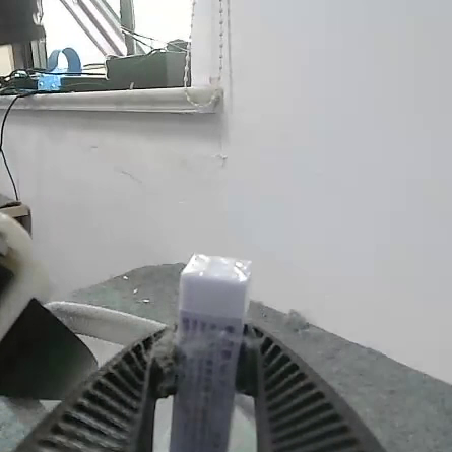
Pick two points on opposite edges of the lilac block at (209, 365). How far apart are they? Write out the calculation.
Actual size ≈ 1.5 cm
Edges: (177, 362), (236, 368)
Size in pixels = sqrt((236 - 177)^2 + (368 - 362)^2) = 59 px
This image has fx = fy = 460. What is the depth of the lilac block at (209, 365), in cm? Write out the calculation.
Depth = focal length * actual size / size in pixels = 460 * 1.5 / 59 = 11.7 cm
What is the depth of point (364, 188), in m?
0.44
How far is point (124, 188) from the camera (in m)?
0.71
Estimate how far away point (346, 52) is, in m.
0.42
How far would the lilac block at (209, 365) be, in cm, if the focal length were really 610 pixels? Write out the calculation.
Depth = focal length * actual size / size in pixels = 610 * 1.5 / 59 = 15.5 cm
